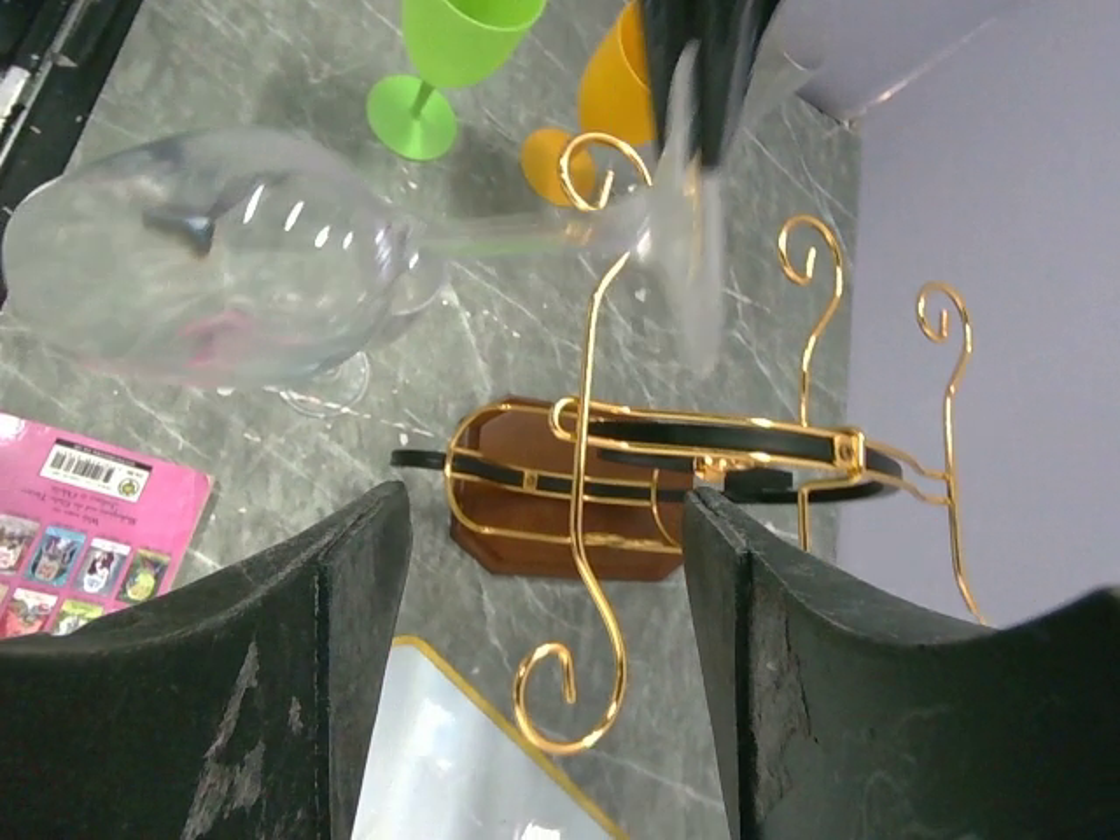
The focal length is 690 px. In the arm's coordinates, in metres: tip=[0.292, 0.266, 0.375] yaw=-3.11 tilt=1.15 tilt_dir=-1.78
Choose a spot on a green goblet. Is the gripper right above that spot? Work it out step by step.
Green goblet: pixel (457, 39)
Going straight down, the gripper lands at: (320, 536)
Offset right in the image ≈ 0.038 m
Offset up in the image ≈ 0.300 m
Image right, in the arm's axes = (cos(yaw), sin(yaw)) = (cos(-3.11), sin(-3.11)) = (-1.000, -0.032)
Image up, in the arm's axes = (-sin(yaw), cos(yaw)) = (0.032, -1.000)
Move = offset right * image right + offset up * image up = 0.038 * (-1.000, -0.032) + 0.300 * (0.032, -1.000) = (-0.028, -0.301) m
Target = tip + move = (0.292, 0.266) + (-0.028, -0.301) = (0.264, -0.035) m
Distance to move = sqrt((-0.028)^2 + (-0.301)^2) = 0.302 m
Lined up (within 0.02 m)? 0.302 >= 0.02, so no
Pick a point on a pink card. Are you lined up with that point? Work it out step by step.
Pink card: pixel (98, 517)
Going straight down, the gripper lands at: (320, 536)
Offset right in the image ≈ -0.129 m
Offset up in the image ≈ 0.009 m
Image right, in the arm's axes = (cos(yaw), sin(yaw)) = (cos(-3.11), sin(-3.11)) = (-1.000, -0.032)
Image up, in the arm's axes = (-sin(yaw), cos(yaw)) = (0.032, -1.000)
Move = offset right * image right + offset up * image up = -0.129 * (-1.000, -0.032) + 0.009 * (0.032, -1.000) = (0.129, -0.005) m
Target = tip + move = (0.292, 0.266) + (0.129, -0.005) = (0.421, 0.261) m
Distance to move = sqrt(0.129^2 + (-0.005)^2) = 0.129 m
Lined up (within 0.02 m)? 0.129 >= 0.02, so no
